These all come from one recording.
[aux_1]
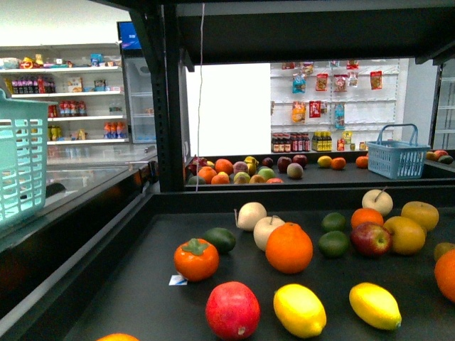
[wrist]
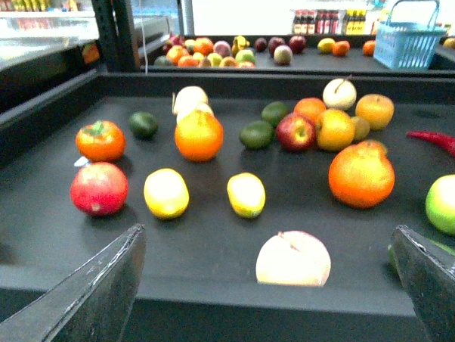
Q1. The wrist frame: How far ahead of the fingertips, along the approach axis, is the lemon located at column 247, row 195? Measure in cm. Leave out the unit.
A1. 29.9

